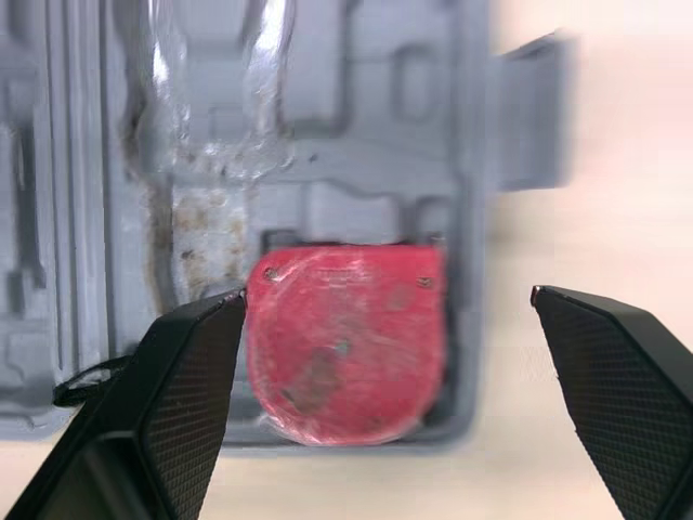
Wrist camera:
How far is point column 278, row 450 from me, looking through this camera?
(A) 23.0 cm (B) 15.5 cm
B
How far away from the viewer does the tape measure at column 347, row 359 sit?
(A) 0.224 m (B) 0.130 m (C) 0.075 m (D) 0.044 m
B
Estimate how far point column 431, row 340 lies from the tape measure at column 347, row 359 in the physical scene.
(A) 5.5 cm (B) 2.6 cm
B
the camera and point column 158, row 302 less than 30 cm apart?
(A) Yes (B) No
A
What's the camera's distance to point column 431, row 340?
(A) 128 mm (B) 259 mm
A
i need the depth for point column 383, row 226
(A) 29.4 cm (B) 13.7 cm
B
